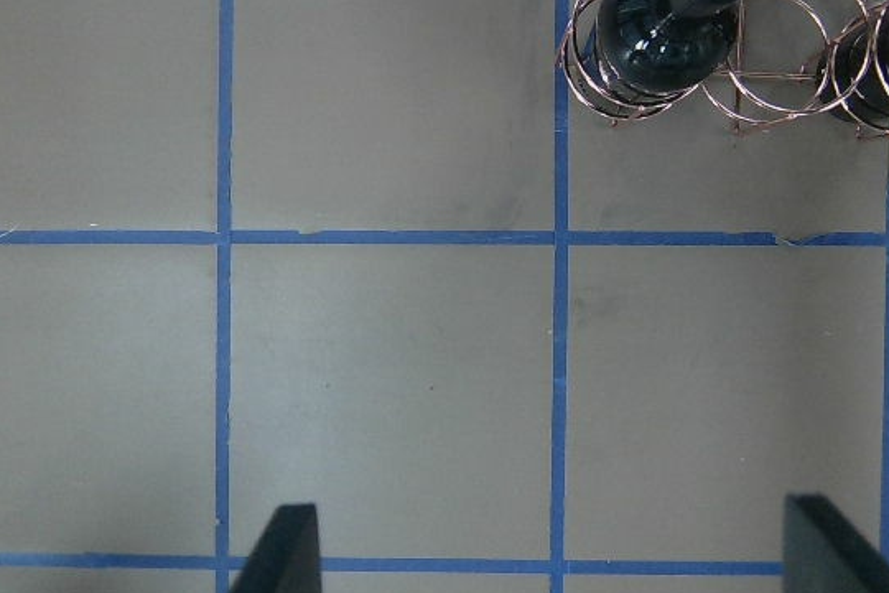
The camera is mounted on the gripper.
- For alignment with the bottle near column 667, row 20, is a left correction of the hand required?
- no
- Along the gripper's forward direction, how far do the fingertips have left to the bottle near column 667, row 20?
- ~20.9cm
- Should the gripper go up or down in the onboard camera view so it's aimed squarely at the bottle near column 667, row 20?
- up
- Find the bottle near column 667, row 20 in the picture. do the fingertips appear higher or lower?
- lower
